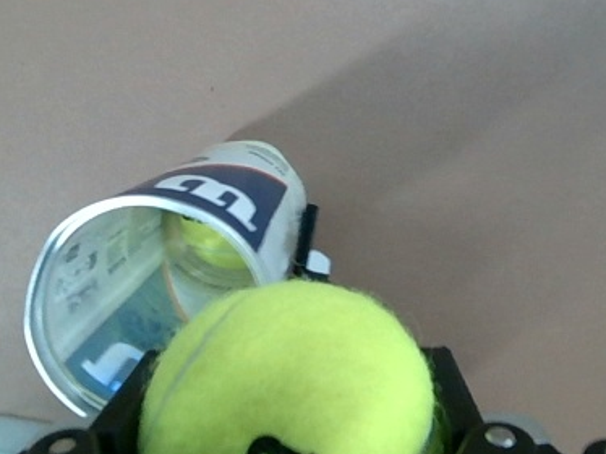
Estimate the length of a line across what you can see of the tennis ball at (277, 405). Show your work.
Actual size ≈ 5.8 cm
Edge pixels: (143, 405), (435, 405)
Size in pixels = 435 - 143 = 292 px
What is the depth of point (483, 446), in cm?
10.8
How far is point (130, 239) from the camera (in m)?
0.27
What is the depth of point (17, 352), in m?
0.40
